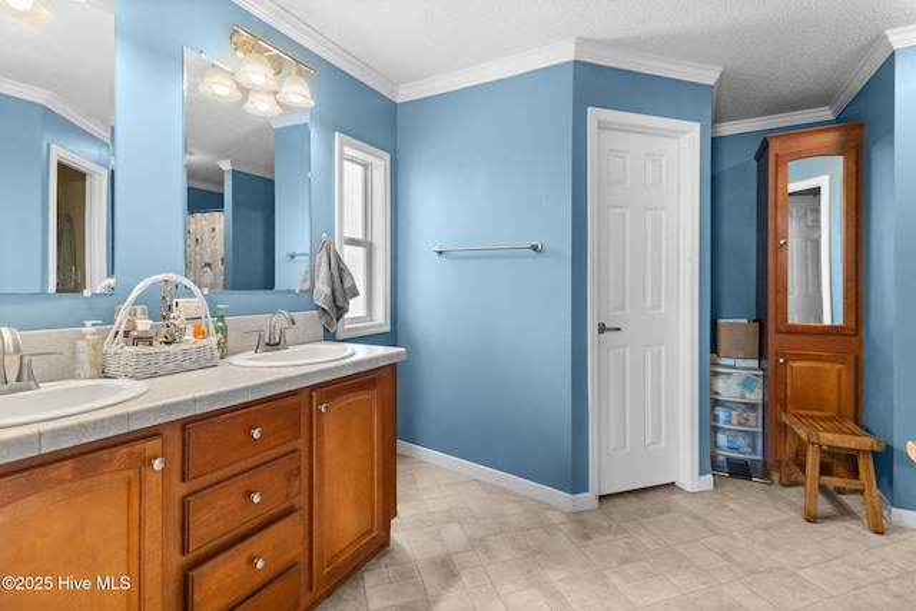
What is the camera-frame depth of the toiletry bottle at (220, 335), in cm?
173.4
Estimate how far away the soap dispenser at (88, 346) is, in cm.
132.0
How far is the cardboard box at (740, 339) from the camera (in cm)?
300.2
